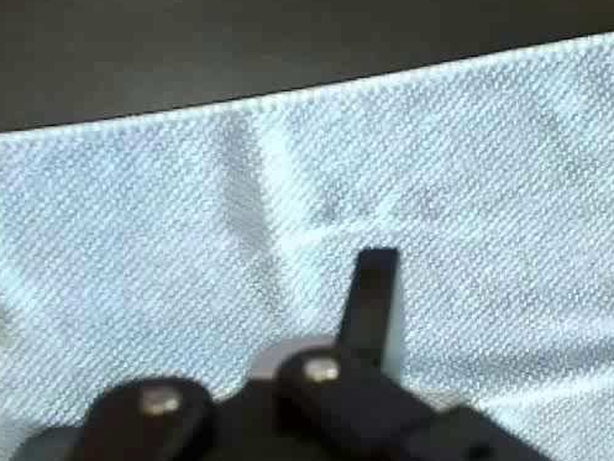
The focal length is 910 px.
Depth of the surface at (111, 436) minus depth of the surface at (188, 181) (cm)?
-40.2 cm
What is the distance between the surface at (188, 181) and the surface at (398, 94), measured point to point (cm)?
12.3 cm
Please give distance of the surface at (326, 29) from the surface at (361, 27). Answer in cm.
1.8 cm
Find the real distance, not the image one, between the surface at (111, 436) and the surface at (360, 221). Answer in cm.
41.2 cm
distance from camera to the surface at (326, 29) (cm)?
48.6 cm
